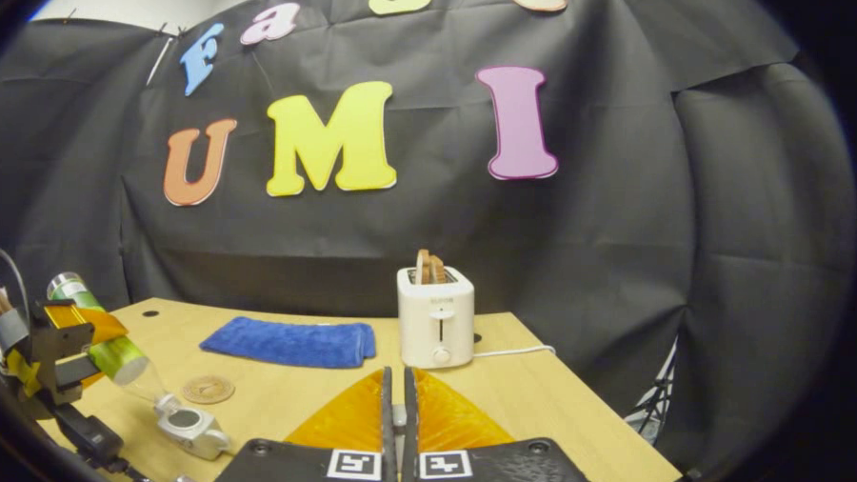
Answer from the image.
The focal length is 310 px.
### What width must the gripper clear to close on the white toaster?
11.2 centimeters

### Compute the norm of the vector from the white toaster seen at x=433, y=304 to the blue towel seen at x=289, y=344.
31.9 centimeters

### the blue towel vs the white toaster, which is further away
the blue towel

